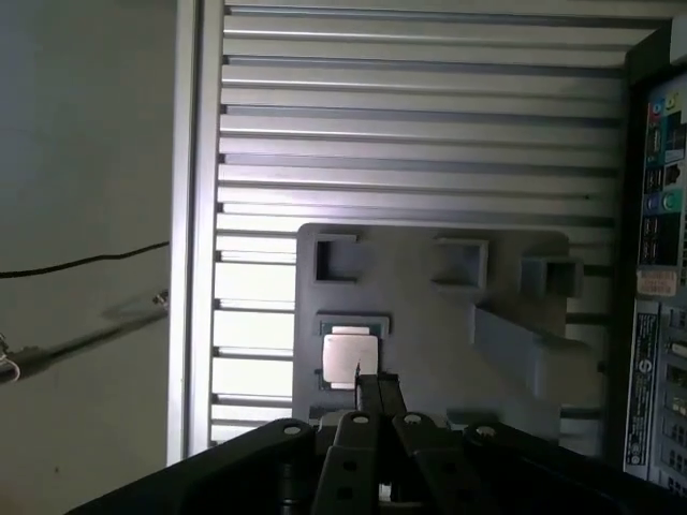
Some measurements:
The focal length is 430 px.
**Question:** What depth would a depth sensor at the camera report for pixel (x=19, y=442) (centimetres)? Format: JSON
**Answer:** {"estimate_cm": 122.7}

**Question:** Looking at this photo, what's the depth of pixel (x=158, y=220) (centimetres)? Format: JSON
**Answer:** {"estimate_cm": 118.8}

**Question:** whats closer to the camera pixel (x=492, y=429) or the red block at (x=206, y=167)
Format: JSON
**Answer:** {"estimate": null}

**Question:** Distance from pixel (x=251, y=63) to the cpu at (x=346, y=358) (centimetres)? Format: JSON
**Answer:** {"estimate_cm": 24.9}

